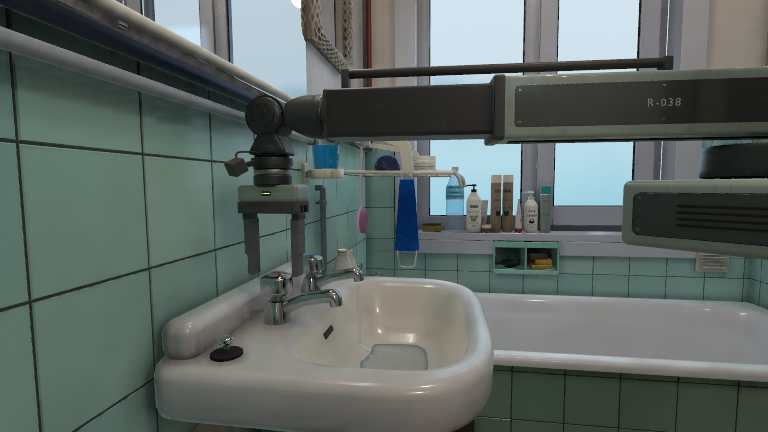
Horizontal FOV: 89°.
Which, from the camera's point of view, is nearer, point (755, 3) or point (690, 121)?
point (690, 121)

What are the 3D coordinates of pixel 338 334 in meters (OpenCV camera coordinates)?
(-0.094, 0.244, 0.806)

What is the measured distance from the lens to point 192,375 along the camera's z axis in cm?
49.7

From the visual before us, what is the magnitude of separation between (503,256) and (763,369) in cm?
98.2

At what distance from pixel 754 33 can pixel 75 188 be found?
2328mm

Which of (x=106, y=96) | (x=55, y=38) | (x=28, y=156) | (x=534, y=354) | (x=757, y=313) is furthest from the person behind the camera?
(x=757, y=313)

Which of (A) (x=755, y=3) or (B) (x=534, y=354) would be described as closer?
(B) (x=534, y=354)

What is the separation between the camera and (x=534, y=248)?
1.886m

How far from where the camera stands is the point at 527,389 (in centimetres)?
118.1

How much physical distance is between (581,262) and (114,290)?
180.4cm

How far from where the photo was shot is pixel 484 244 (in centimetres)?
182.8

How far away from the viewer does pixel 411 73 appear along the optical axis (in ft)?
2.051

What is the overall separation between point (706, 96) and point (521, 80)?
253 millimetres

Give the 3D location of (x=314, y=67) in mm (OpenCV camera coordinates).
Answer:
(-212, -453, 1191)

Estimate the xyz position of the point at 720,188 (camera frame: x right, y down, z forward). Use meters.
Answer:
(0.393, -0.032, 0.456)

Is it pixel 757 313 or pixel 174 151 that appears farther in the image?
pixel 757 313

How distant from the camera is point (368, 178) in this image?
1910mm

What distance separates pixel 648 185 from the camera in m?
0.516

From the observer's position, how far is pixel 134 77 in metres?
0.456

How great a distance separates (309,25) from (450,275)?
125.2 centimetres

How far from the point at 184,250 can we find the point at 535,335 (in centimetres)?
160.4

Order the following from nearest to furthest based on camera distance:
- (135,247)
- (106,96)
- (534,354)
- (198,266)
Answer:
(106,96) < (135,247) < (198,266) < (534,354)

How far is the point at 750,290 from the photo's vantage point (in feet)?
5.517
